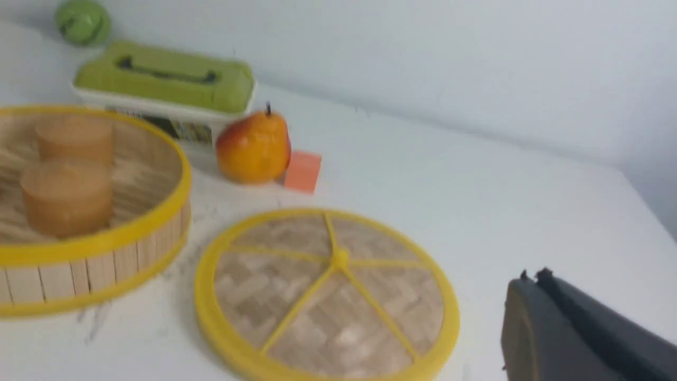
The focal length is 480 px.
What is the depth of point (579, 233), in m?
0.593
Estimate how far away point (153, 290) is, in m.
0.389
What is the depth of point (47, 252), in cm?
32.1
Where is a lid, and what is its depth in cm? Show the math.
Position in the image: (325, 299)
Edge pixels: (195, 295), (454, 295)
Span in pixels = 454 - 195 = 259 px
True span ~ 21.8 cm
Distance from the camera = focal length * true span / span in pixels = 480 * 21.8 / 259 = 40.4 cm
